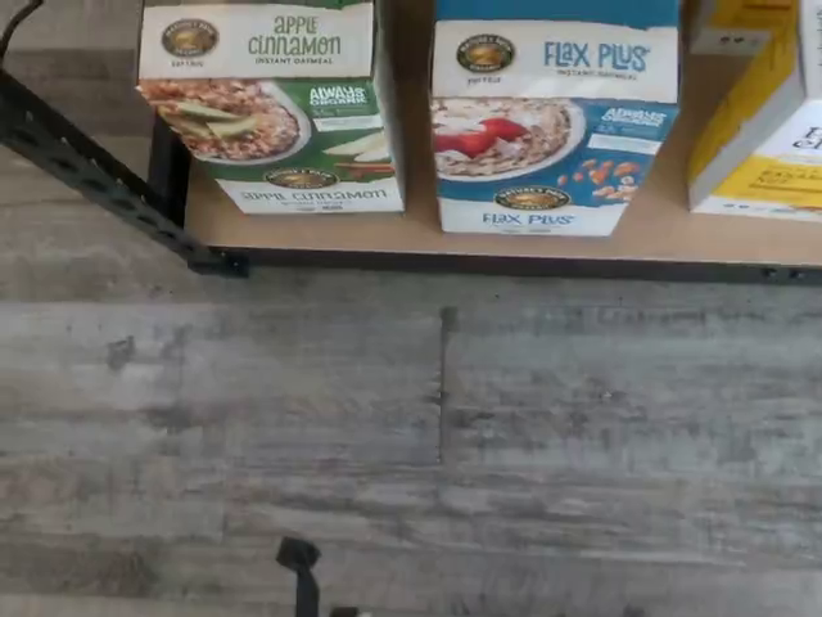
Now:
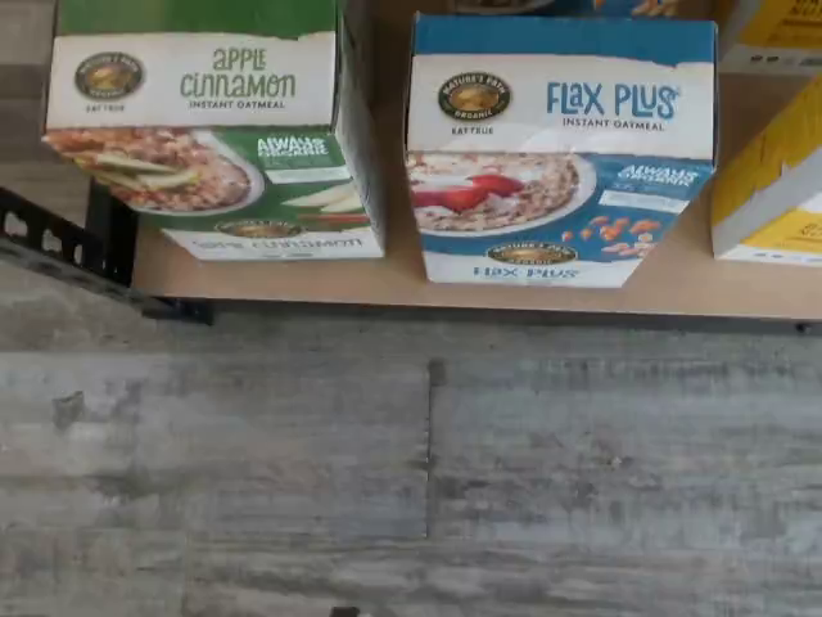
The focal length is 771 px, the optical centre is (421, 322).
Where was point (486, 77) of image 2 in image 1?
[495, 38]
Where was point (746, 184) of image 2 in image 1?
[716, 142]
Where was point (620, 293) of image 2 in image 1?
[609, 242]
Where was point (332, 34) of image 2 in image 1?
[370, 4]
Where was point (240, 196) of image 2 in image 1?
[289, 143]
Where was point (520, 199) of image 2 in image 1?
[523, 144]
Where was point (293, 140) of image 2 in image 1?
[339, 89]
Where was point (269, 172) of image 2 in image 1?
[316, 120]
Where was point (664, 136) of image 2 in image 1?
[638, 85]
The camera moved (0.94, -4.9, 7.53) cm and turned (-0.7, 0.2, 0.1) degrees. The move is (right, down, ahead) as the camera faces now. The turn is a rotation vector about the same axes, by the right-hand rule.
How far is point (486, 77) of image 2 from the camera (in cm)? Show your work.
Same point in image 1: (495, 38)
Lens distortion: small
Corrected for the turn = (495, 38) rotated by (0.7, -0.2, -0.1) degrees = (492, 27)
Parallax in y = 27 - 77 = -50 px
Pixels from centre = 27 - 322 = -295 px
Depth = (focal length * move down - pixels from centre * move ahead) / parallax = (771 * (-4.9) - (-295) * 7.53) / (-50) = (-3777.9 - (-2221.35)) / (-50) = -1556.55 / (-50) = 31.1 cm
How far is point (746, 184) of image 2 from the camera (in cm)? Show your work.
Same point in image 1: (716, 142)
Lens distortion: small
Corrected for the turn = (716, 142) rotated by (0.7, -0.2, -0.1) degrees = (713, 132)
Parallax in y = 132 - 184 = -52 px
Pixels from centre = 132 - 322 = -190 px
Depth = (focal length * move down - pixels from centre * move ahead) / parallax = (771 * (-4.9) - (-190) * 7.53) / (-52) = (-3777.9 - (-1430.7)) / (-52) = -2347.2 / (-52) = 45.1 cm
